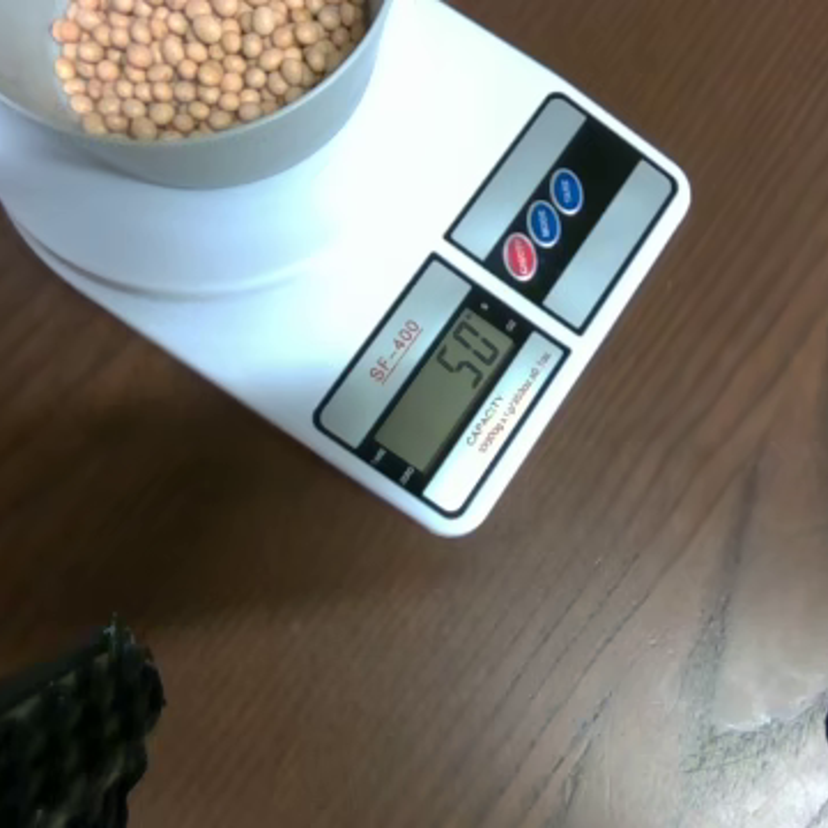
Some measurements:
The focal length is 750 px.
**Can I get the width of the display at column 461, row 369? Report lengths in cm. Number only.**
1.9

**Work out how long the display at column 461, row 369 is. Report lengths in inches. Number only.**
2.0

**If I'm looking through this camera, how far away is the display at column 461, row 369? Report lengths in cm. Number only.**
23.7

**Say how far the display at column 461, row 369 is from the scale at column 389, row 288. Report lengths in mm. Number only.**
34

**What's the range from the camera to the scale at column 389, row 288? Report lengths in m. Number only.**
0.236

